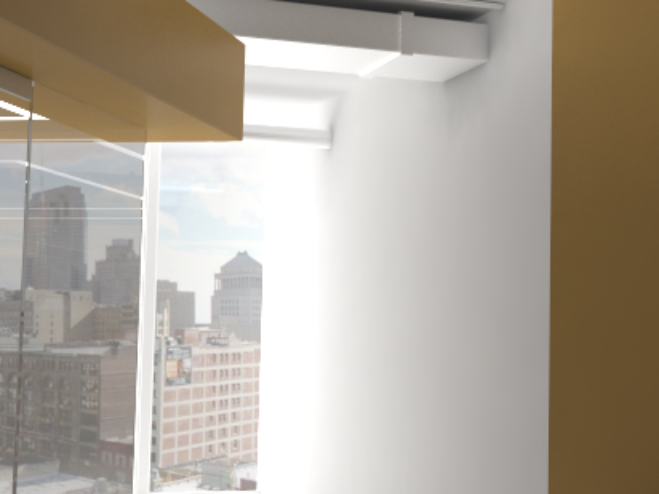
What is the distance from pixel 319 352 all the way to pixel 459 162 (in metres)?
4.27

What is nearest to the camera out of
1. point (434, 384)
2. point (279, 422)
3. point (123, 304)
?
point (123, 304)

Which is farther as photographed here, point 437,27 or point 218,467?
point 218,467

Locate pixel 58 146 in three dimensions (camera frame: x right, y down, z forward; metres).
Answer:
(-1.55, -0.58, 8.36)

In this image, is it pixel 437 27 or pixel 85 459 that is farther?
pixel 437 27

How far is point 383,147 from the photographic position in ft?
44.3

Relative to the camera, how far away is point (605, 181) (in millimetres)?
9793

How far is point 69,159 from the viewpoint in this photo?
8.51m

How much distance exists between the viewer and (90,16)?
7525 millimetres

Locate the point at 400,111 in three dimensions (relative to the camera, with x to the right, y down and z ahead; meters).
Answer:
(0.66, -1.25, 13.04)

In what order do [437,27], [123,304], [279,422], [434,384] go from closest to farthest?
1. [123,304]
2. [437,27]
3. [434,384]
4. [279,422]

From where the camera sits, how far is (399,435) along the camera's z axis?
41.7 feet

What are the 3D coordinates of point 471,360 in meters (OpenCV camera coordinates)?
(1.12, 0.90, 11.17)

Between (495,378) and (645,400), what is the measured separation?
1.41 m

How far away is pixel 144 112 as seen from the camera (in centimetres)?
902

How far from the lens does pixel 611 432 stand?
966cm

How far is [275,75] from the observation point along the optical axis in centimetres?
1405

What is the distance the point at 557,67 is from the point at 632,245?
137 cm

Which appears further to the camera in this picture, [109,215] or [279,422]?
[279,422]

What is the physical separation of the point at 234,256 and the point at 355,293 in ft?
12.1

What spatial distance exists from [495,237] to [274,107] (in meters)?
5.66

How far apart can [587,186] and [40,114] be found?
12.5 ft

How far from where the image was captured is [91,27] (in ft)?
24.8
